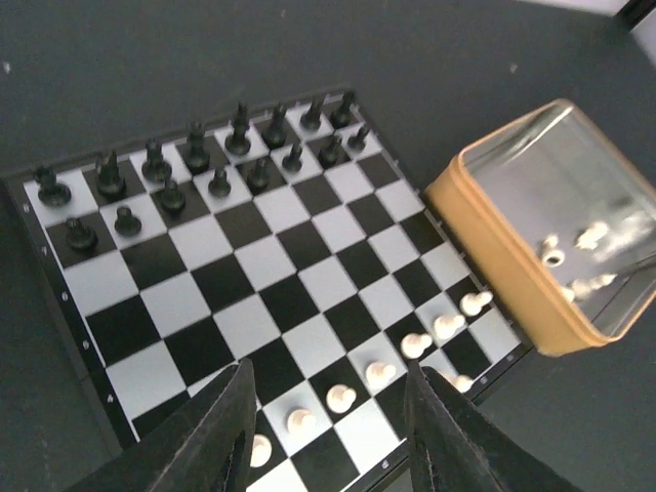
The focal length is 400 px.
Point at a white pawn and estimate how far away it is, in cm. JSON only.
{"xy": [340, 399], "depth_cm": 24.2}
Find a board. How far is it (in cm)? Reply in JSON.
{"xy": [303, 276], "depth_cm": 27.6}
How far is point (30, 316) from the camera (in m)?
0.233
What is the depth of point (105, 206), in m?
0.257
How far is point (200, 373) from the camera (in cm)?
23.2
